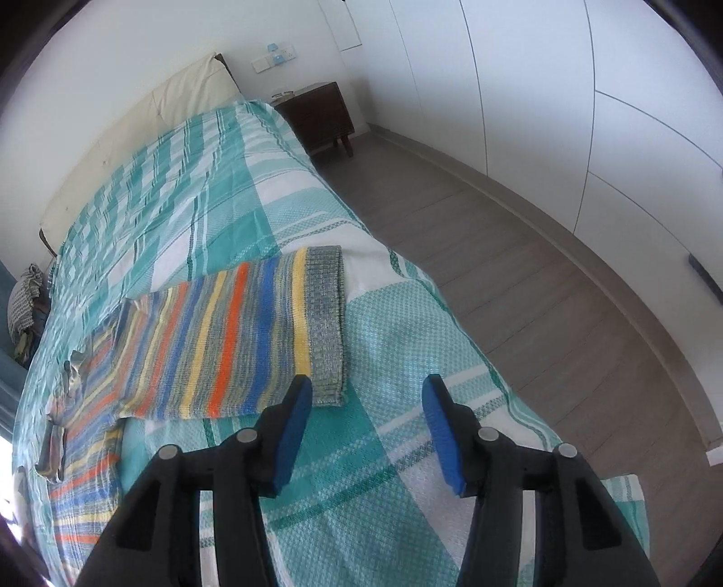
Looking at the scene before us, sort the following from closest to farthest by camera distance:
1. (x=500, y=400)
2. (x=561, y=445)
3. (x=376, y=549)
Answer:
(x=561, y=445) → (x=376, y=549) → (x=500, y=400)

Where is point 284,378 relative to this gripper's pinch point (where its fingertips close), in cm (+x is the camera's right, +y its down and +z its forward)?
(-4.6, 0.1, 1.9)

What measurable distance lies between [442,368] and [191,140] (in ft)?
4.51

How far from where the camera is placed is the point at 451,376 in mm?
127

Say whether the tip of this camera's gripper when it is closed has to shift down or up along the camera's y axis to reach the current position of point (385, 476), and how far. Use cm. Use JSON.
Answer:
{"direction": "down", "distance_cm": 3.5}

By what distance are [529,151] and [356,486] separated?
2.828ft

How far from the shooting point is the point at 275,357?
0.513ft

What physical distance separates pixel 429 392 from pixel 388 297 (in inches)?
2.96

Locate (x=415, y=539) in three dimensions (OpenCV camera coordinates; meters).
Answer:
(0.021, 0.095, 0.085)

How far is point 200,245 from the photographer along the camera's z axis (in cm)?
25.9

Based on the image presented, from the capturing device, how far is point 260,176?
323 mm

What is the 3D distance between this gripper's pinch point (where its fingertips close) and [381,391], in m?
0.007

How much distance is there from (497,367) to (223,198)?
647mm

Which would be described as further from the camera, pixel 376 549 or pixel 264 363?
pixel 264 363

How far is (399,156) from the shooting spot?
1.28 meters

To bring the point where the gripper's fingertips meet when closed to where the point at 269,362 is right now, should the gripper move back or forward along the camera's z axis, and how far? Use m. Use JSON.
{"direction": "forward", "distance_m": 0.026}

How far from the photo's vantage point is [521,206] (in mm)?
780

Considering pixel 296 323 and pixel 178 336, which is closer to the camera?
pixel 296 323

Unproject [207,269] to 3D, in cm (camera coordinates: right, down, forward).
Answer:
(-14.7, -3.8, 22.8)

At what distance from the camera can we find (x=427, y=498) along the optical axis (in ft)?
0.31

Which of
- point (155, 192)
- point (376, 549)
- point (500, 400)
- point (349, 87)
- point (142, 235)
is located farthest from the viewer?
point (349, 87)

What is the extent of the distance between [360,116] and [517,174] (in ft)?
4.15

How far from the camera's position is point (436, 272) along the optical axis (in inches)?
31.84

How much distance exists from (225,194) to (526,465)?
40.3 centimetres

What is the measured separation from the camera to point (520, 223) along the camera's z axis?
0.81 meters

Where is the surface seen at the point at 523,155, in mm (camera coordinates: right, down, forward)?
(467, -460, 629)

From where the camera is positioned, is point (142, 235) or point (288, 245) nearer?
point (288, 245)
